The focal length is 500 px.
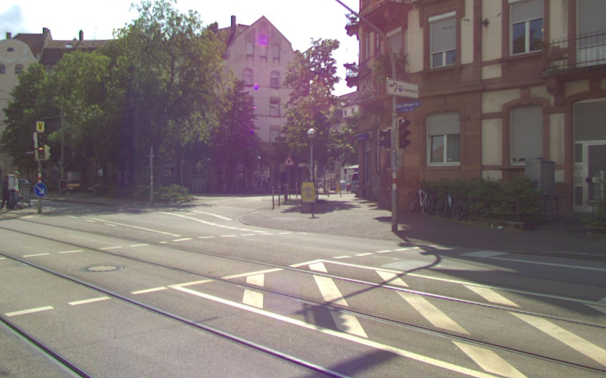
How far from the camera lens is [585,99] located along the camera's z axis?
1721 cm

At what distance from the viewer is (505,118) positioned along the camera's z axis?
18.6m

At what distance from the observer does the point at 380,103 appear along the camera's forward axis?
22236 mm

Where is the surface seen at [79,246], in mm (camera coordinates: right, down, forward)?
(-4876, 1231, 10338)

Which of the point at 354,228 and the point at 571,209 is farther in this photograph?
the point at 571,209

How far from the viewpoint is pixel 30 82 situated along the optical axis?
48.4 metres

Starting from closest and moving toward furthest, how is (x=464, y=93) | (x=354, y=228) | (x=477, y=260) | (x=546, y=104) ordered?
(x=477, y=260), (x=354, y=228), (x=546, y=104), (x=464, y=93)

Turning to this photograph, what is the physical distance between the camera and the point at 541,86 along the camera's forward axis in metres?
17.8

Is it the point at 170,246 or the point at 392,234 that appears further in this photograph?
the point at 392,234

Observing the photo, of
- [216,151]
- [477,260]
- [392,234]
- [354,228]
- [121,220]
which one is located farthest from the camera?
[216,151]

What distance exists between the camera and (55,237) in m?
11.8

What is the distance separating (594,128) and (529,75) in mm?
2590

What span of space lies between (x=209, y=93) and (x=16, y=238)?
21.8 metres

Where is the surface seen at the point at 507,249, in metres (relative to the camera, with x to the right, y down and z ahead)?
(4.32, 1.25, 11.28)

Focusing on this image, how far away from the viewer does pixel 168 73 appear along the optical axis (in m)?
32.3

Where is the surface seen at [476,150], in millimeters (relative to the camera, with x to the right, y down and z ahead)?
(6275, -1403, 19101)

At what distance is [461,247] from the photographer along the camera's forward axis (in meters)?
11.4

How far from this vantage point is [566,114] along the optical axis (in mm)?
17319

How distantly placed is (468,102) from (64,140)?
3051 cm

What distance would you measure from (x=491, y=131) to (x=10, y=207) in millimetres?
19779

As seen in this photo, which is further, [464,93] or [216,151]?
[216,151]

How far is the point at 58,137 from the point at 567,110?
34821 millimetres

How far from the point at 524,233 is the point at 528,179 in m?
2.74
